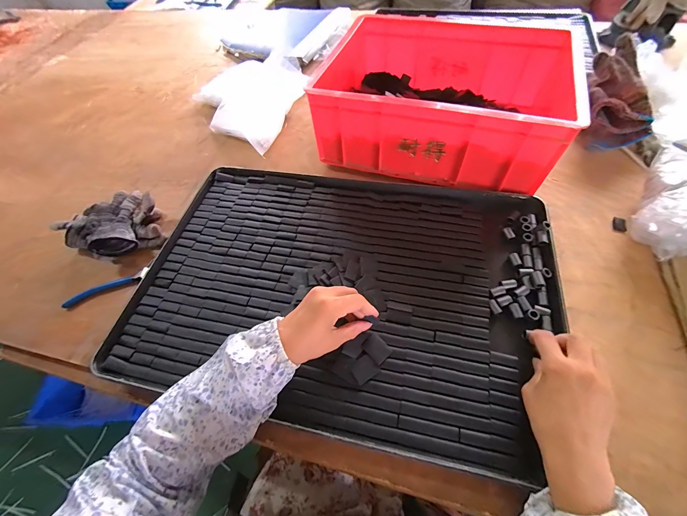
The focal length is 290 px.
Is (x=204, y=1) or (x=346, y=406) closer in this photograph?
(x=346, y=406)

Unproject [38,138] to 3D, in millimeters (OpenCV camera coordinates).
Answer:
(-735, -288, 710)

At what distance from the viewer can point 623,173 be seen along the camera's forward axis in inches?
20.85

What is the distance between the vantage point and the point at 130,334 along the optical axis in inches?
16.34

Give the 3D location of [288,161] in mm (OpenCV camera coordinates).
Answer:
(-113, -198, 603)

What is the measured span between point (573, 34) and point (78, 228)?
89.6 cm

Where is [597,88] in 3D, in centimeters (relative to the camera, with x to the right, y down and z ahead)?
(47.3, -31.5, 54.9)

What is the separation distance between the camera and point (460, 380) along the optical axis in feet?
1.15

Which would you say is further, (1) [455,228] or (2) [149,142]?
(2) [149,142]

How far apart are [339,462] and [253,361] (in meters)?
0.17

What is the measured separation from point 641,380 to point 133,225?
2.511ft

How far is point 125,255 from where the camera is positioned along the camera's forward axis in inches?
19.55

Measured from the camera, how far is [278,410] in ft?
1.12

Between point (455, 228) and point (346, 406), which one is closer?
point (346, 406)

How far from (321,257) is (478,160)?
294mm

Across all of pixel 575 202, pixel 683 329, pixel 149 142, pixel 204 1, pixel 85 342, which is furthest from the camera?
pixel 204 1

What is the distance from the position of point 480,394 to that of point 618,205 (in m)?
0.41

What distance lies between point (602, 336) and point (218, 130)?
2.591 feet

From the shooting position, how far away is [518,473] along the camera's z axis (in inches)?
11.85

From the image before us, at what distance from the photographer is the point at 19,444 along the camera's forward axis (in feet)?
3.29

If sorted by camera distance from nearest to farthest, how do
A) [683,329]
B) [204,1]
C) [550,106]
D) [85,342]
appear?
[683,329] < [85,342] < [550,106] < [204,1]

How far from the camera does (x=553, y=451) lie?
0.27 m

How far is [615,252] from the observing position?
0.44m
